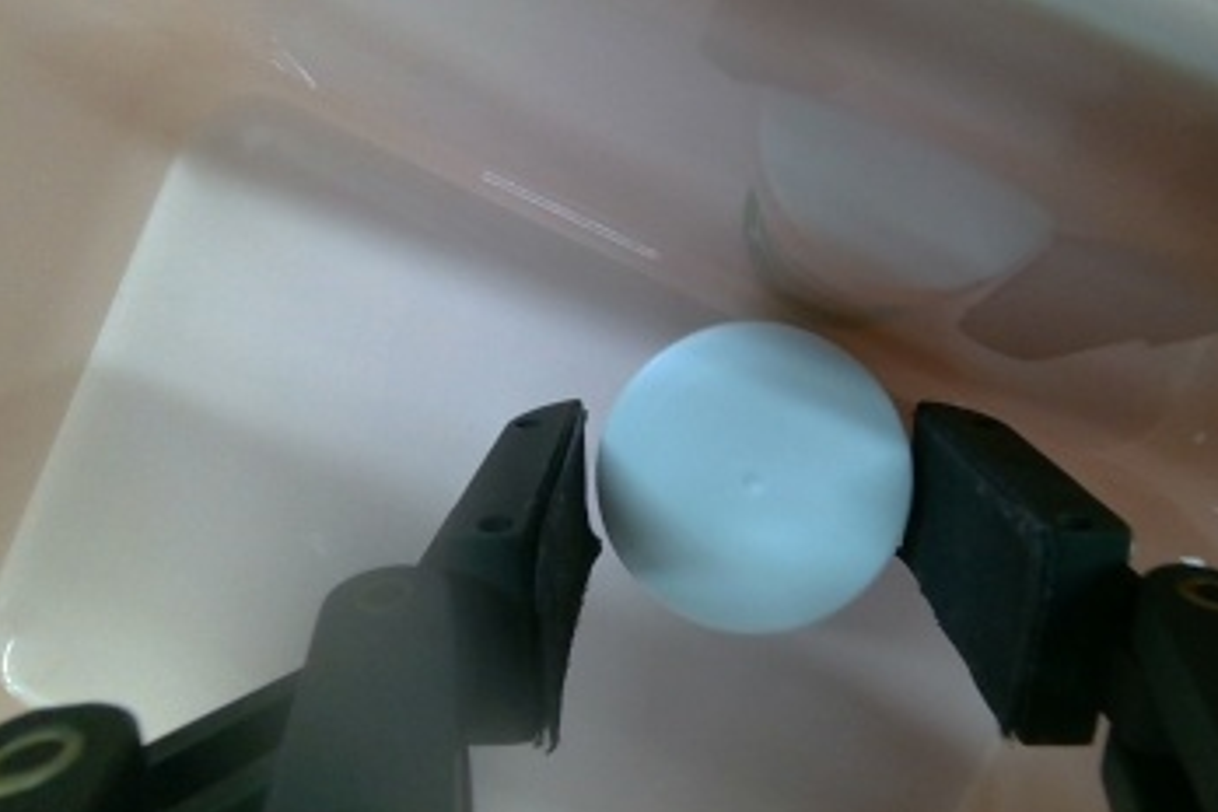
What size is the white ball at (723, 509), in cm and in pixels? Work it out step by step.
Real span ≈ 3.3 cm
Edge pixels: (646, 587), (864, 369)
Span in pixels = √((864 − 646)² + (587 − 369)²) = 308 px
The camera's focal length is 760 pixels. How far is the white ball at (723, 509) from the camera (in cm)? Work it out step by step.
Distance = focal length × real span ÷ span in pixels = 760 × 3.3 ÷ 308 = 8.1 cm
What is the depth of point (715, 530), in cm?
8.0
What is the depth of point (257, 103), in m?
0.153
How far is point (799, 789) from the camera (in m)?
0.155
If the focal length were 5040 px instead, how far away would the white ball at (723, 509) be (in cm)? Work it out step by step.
Distance = focal length × real span ÷ span in pixels = 5040 × 3.3 ÷ 308 = 54.0 cm
